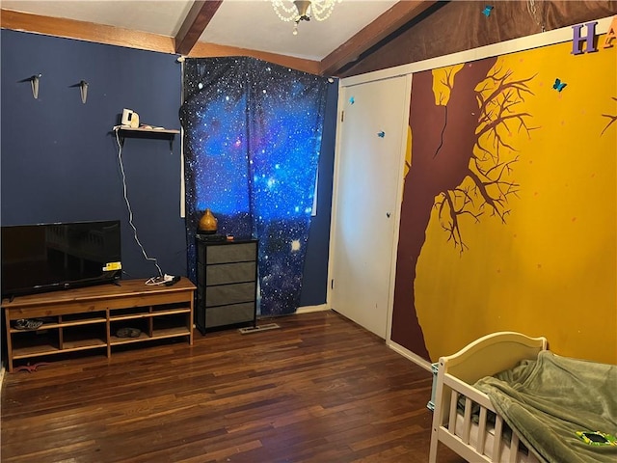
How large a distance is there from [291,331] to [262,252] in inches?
28.9

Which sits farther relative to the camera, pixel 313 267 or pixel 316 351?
pixel 313 267

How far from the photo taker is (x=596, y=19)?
225 centimetres

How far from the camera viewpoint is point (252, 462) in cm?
221

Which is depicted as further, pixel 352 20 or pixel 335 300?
pixel 335 300

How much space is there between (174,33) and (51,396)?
262 centimetres

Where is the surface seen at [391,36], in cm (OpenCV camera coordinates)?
(65, -152, 359)

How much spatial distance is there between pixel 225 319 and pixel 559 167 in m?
2.62

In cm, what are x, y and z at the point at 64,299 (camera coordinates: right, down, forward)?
(-159, 44, 299)

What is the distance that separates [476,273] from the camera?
2912 millimetres

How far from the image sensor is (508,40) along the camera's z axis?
268 centimetres

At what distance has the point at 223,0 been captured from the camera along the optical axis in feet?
9.59

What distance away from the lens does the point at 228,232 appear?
12.9 ft

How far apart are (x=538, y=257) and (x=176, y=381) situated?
2306mm

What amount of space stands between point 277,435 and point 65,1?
2958 millimetres

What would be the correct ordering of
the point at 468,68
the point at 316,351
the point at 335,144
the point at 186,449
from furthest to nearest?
the point at 335,144
the point at 316,351
the point at 468,68
the point at 186,449

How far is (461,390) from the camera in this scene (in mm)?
2057

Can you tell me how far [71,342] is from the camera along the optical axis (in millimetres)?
3184

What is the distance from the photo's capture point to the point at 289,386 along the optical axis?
2971mm

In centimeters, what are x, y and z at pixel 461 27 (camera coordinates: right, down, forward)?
(100, -134, 301)

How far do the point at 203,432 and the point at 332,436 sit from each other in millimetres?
683

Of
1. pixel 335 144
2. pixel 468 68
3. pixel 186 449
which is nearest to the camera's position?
pixel 186 449

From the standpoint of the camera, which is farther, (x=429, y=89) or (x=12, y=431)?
(x=429, y=89)
